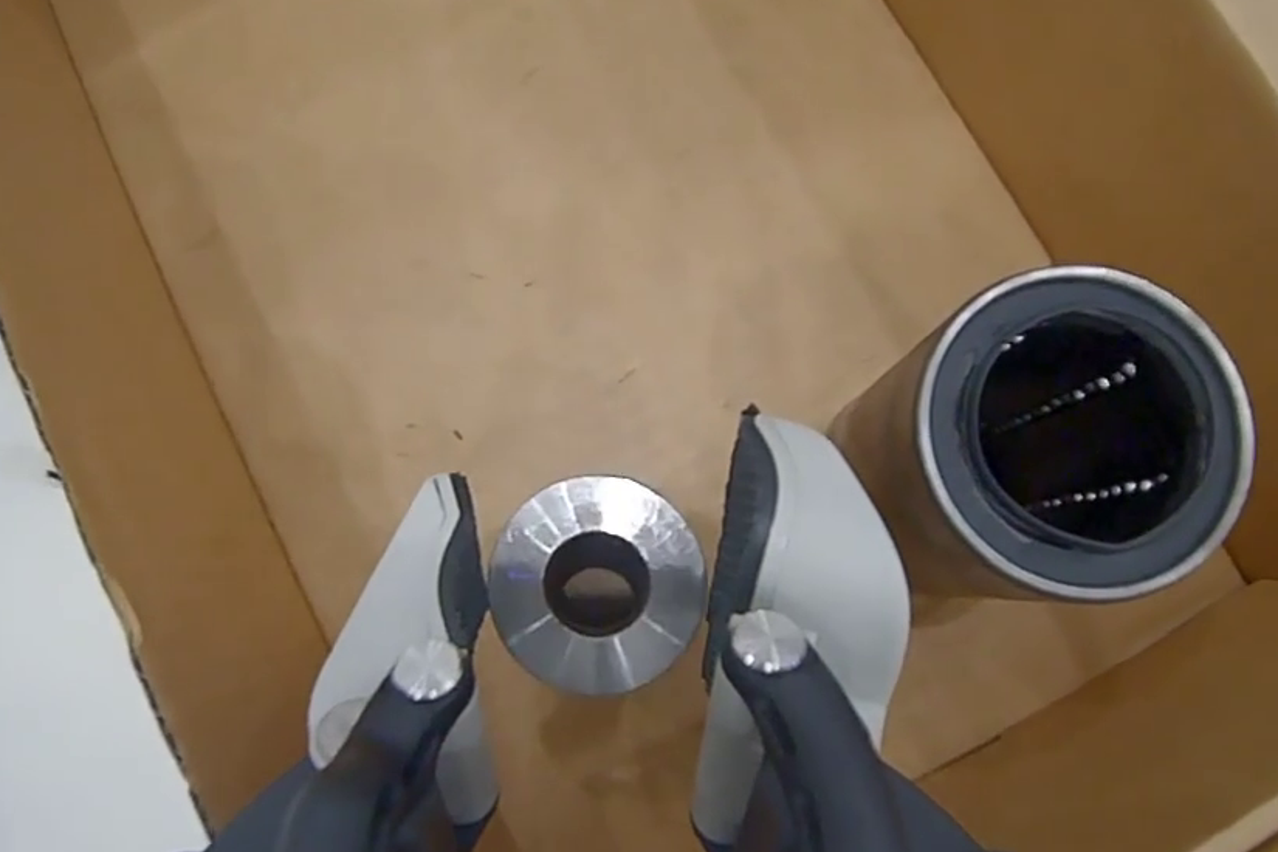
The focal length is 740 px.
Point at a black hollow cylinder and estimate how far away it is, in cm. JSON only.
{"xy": [1068, 439], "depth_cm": 13.1}
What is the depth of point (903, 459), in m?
0.114
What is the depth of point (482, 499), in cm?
17.8
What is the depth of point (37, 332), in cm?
12.8
